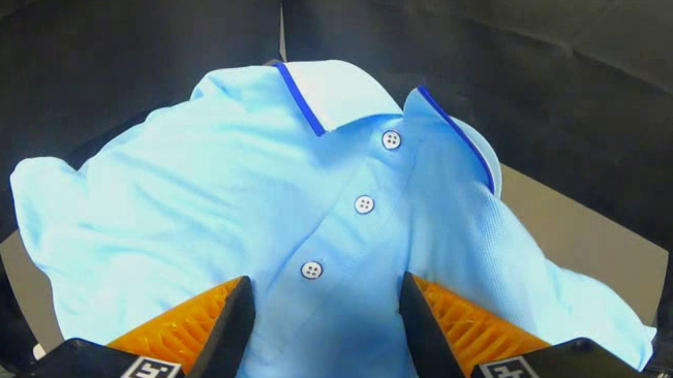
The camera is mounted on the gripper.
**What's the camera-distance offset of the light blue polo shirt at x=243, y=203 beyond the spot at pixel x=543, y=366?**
The depth of the light blue polo shirt at x=243, y=203 minus the depth of the spot at pixel x=543, y=366 comes out to 10.0 centimeters.

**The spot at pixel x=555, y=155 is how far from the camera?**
The estimated depth of the spot at pixel x=555, y=155 from the camera is 65.0 centimeters.

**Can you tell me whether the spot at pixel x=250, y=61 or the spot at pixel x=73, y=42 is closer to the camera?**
Between the spot at pixel x=250, y=61 and the spot at pixel x=73, y=42, the lens is nearest to the spot at pixel x=73, y=42.

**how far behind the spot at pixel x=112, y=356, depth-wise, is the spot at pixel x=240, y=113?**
The depth offset of the spot at pixel x=240, y=113 relative to the spot at pixel x=112, y=356 is 12.3 centimeters.

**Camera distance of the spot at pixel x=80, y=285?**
The distance between the camera and the spot at pixel x=80, y=285 comes out to 13.2 centimeters.

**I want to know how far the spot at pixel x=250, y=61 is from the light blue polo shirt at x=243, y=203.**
The direct distance between the spot at pixel x=250, y=61 and the light blue polo shirt at x=243, y=203 works out to 60.2 centimeters.

